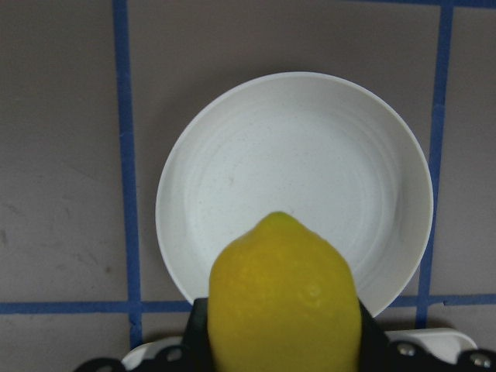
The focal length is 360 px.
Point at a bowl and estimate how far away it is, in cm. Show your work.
Position in the image: (305, 145)
Opposite edges: (159, 180), (431, 200)
Apparent size = √((431 - 159)² + (200 - 180)²) = 273 px
Physical size ≈ 19.3 cm
Distance = focal length · physical size / apparent size = 360 · 19.3 / 273 = 25.5 cm
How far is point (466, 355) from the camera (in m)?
0.10
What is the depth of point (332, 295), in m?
0.12
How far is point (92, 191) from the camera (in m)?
0.27
